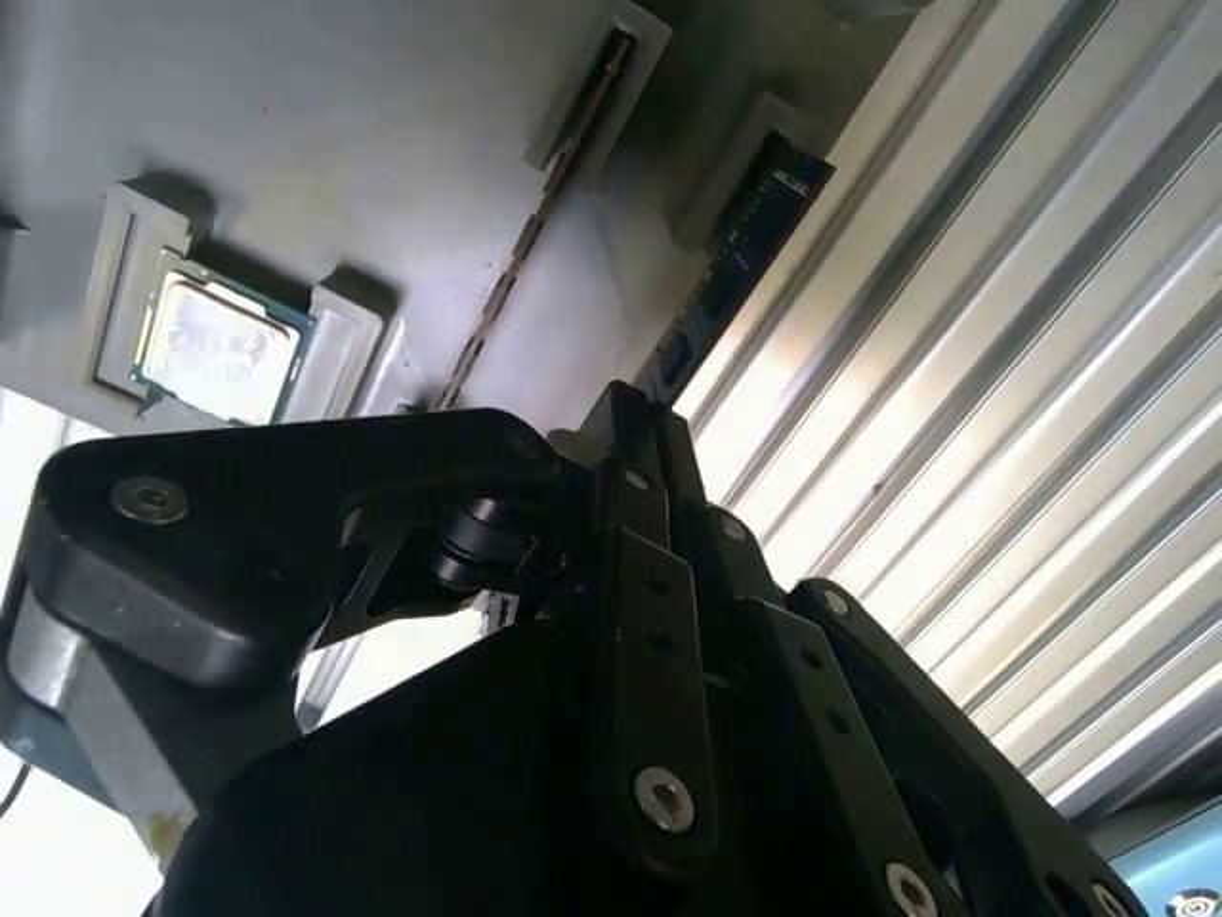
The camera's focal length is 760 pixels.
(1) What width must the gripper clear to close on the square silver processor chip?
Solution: about 3 centimeters
